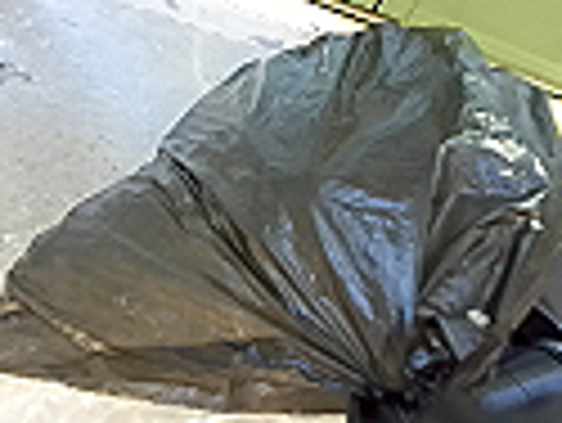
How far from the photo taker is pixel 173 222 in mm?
159

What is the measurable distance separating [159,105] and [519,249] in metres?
0.72

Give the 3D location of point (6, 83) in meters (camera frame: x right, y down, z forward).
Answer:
(-0.457, -0.215, 0.723)

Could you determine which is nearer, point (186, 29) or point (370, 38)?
point (370, 38)

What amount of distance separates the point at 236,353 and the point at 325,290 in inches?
1.45

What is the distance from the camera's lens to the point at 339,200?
5.41 inches

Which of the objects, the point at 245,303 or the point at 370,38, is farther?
the point at 370,38

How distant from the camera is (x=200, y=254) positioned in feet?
0.49

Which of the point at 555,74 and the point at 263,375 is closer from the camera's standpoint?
the point at 263,375

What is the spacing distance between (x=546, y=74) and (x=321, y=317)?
114.3 cm

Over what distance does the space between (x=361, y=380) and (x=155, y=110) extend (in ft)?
2.36

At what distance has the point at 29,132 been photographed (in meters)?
0.70

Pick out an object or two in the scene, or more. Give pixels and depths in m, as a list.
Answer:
- black trash bag (321, 191): 0.142 m

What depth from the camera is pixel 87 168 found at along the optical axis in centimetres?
70.2

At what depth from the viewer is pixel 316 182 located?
14.6cm

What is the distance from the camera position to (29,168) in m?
0.69

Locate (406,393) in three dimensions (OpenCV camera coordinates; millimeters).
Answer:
(38, 55, 120)

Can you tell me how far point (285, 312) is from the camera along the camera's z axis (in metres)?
0.13
